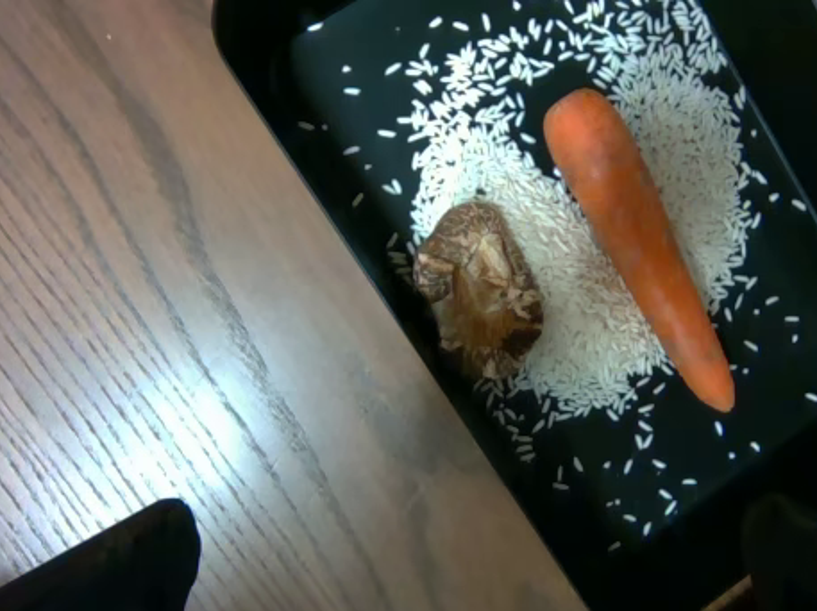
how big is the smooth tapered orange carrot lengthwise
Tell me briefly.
137 mm end to end.

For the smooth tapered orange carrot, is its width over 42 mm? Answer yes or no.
No.

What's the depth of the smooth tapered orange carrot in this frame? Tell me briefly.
209 mm.

